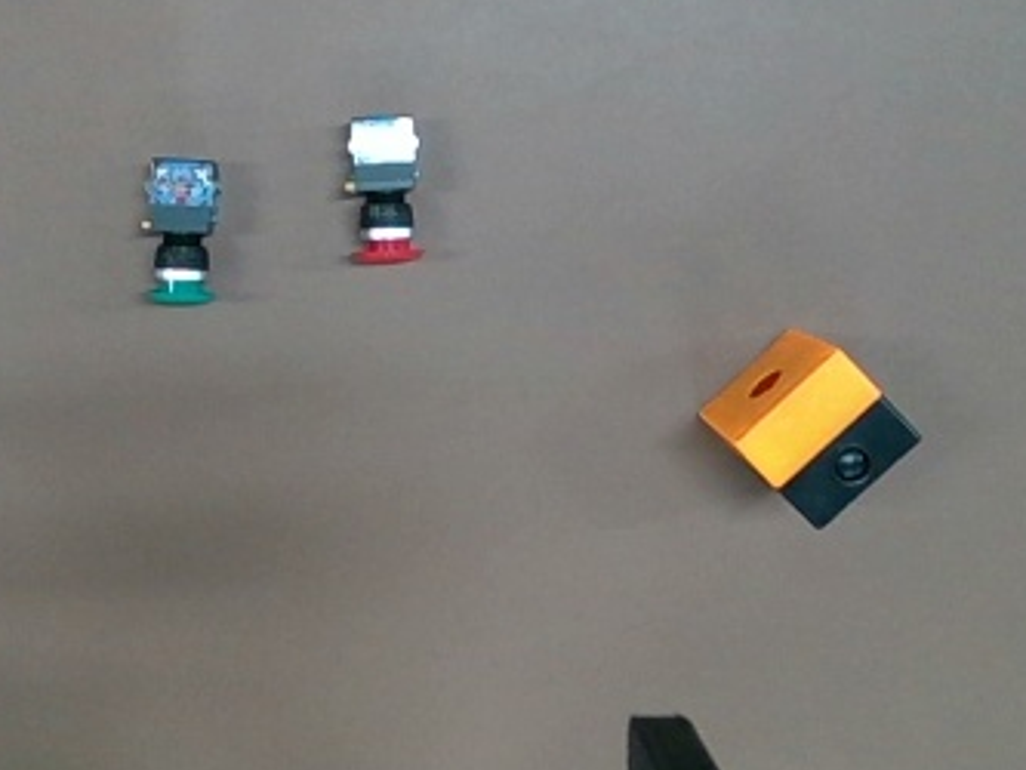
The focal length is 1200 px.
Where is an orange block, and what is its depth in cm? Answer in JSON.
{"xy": [799, 395], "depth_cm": 60.0}
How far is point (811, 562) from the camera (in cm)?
69.0
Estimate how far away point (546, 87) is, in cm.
65.8
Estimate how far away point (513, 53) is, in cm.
65.6
